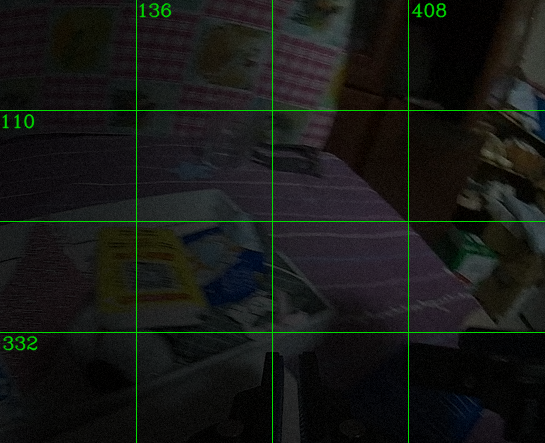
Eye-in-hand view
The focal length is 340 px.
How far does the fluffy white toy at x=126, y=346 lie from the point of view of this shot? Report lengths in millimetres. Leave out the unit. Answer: 173
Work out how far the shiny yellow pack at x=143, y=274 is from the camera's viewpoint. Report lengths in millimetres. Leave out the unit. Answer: 203
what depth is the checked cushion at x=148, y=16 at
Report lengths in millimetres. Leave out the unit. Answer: 418
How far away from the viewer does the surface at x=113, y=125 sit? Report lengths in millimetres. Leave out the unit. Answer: 532
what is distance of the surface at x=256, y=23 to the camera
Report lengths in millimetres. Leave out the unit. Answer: 464
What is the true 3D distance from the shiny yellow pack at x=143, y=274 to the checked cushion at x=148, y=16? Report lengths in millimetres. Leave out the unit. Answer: 422
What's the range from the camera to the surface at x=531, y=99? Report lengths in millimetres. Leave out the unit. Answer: 895
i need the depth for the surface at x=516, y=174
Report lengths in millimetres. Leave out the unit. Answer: 1213
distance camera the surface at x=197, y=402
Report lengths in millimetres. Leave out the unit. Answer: 136
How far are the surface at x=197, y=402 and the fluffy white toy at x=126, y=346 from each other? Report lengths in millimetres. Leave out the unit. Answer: 63
